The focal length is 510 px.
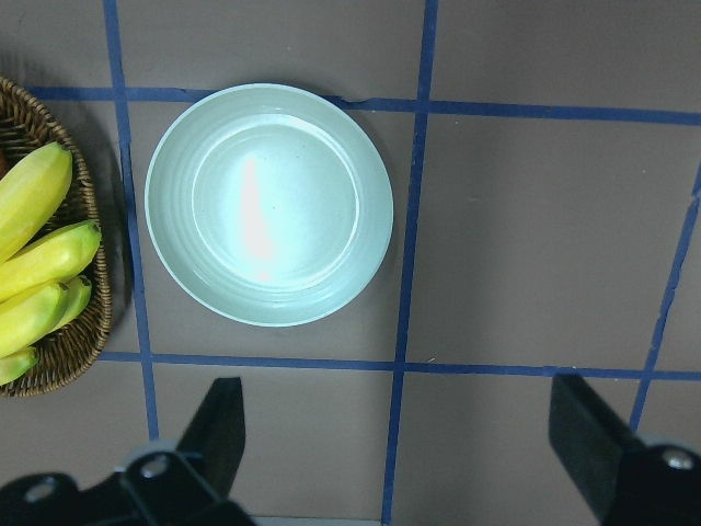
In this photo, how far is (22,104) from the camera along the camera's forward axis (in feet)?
1.232

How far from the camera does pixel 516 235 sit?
44.2 centimetres

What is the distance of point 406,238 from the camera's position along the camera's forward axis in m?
0.442

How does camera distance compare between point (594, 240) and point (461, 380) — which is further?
point (461, 380)

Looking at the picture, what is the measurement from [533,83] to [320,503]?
45.5cm

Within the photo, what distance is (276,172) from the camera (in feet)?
1.361

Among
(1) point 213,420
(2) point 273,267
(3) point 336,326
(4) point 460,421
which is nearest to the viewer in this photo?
(1) point 213,420

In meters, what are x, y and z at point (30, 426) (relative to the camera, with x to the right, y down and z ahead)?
(-0.327, 0.164, 0.507)

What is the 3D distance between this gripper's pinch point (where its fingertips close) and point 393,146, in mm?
289

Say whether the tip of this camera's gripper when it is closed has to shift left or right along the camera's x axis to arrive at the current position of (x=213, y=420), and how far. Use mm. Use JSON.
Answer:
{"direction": "left", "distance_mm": 45}

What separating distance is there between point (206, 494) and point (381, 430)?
0.446 metres

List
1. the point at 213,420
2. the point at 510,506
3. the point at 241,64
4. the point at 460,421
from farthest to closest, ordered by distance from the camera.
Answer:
1. the point at 510,506
2. the point at 460,421
3. the point at 241,64
4. the point at 213,420

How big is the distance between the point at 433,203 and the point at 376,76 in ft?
0.368

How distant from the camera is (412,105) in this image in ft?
1.329

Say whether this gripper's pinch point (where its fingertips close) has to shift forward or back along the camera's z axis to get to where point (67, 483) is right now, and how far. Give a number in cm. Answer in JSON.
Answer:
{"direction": "back", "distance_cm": 6.4}

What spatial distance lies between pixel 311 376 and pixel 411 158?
0.224 metres

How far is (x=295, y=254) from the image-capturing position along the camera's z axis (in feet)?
1.436

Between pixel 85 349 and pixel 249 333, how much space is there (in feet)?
0.455

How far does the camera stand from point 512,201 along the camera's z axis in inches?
16.98

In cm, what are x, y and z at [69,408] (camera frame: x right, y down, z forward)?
(-28.3, 14.3, 49.9)

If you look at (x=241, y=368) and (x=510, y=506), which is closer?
(x=241, y=368)

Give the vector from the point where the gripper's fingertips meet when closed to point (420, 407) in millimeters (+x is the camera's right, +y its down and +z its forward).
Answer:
(48, 104, 342)

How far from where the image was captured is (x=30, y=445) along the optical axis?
0.514m

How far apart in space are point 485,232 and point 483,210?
0.77 inches

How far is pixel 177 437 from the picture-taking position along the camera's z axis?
0.511 meters

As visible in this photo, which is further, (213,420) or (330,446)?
(330,446)

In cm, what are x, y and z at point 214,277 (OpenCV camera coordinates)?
(-12.4, 1.4, 43.8)
